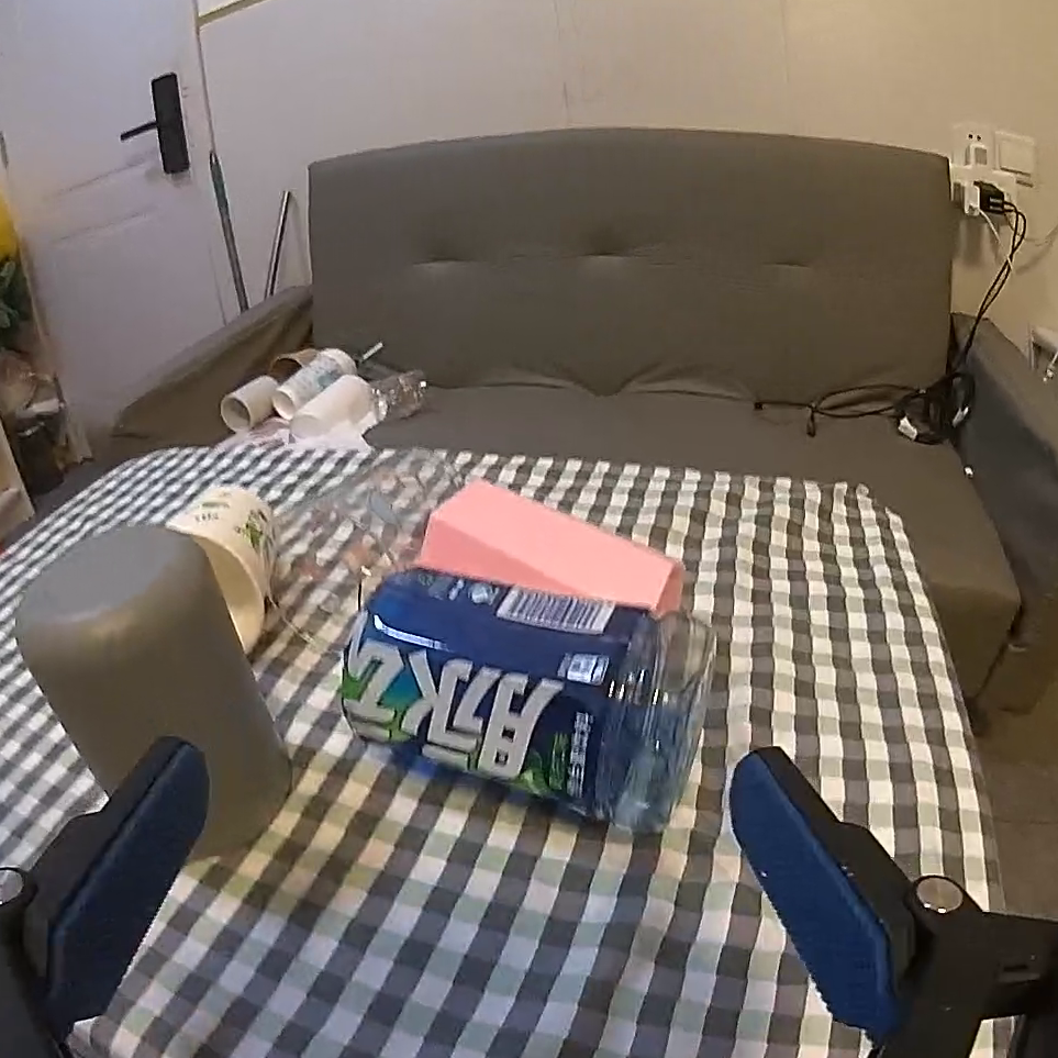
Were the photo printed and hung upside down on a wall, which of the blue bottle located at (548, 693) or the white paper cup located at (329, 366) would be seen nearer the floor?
the white paper cup

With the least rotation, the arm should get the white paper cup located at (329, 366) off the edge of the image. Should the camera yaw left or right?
right

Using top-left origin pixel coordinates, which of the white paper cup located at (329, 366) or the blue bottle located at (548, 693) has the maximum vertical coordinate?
the blue bottle

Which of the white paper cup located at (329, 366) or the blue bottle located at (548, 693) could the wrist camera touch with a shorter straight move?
the blue bottle

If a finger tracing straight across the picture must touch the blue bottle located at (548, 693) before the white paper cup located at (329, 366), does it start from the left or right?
right

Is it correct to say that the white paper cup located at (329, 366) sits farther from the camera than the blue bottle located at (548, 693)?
yes

